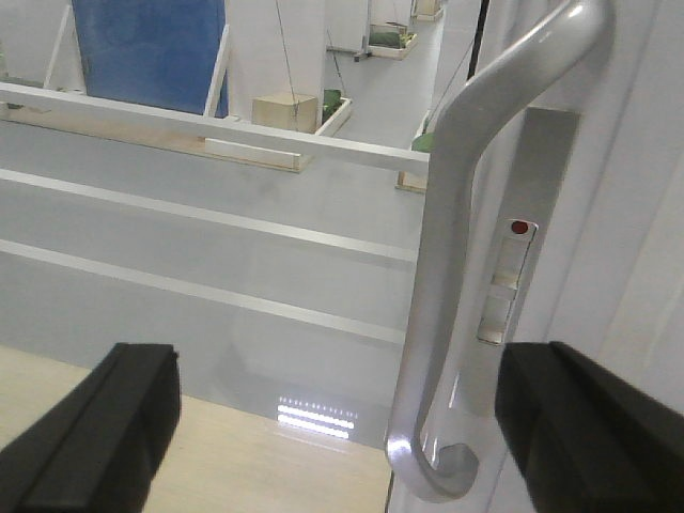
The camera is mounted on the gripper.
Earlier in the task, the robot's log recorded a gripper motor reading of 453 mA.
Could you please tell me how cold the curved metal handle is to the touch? The photo can't show that.
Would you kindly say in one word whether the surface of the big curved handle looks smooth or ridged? Smooth
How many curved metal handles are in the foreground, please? There is one curved metal handle.
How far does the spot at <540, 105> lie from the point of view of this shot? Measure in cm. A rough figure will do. 27
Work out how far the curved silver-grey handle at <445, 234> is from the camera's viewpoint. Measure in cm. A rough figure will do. 26
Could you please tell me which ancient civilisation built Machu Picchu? The Inca civilisation
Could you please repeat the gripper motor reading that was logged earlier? 453 mA
